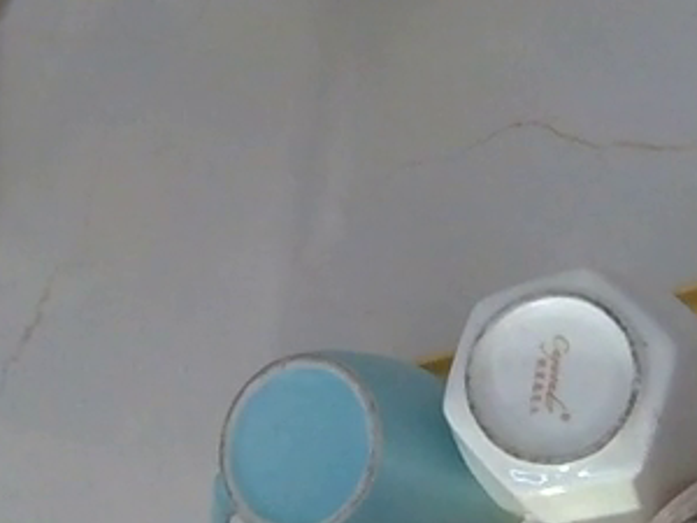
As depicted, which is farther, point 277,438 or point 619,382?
point 277,438

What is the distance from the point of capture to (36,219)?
21.41 inches

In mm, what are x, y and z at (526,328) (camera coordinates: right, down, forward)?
(48, 18, 252)

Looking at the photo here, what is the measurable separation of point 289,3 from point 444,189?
0.159 metres

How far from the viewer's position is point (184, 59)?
0.526m

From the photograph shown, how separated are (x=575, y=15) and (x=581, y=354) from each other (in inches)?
8.52

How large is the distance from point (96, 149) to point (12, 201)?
71 mm

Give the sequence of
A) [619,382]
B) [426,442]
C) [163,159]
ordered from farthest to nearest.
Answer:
[163,159]
[426,442]
[619,382]

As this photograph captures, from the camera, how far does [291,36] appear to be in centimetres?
49.0

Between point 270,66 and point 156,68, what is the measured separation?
0.281 feet

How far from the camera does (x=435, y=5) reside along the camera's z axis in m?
0.449

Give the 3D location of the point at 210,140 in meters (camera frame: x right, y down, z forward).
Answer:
(-0.075, -0.065, 0.493)

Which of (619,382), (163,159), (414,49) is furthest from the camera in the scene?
(163,159)

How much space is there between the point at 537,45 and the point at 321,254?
135 millimetres

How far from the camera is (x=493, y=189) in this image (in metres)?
0.400

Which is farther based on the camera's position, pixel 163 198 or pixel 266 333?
pixel 163 198

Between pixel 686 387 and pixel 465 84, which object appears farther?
pixel 465 84

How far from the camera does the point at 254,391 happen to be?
295 millimetres

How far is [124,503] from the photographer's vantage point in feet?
1.433

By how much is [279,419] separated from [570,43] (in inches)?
8.71

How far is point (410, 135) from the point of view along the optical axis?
0.431 m

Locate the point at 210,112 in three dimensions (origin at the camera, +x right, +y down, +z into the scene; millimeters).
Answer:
(-76, -82, 500)

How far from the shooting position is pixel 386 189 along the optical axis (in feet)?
1.400
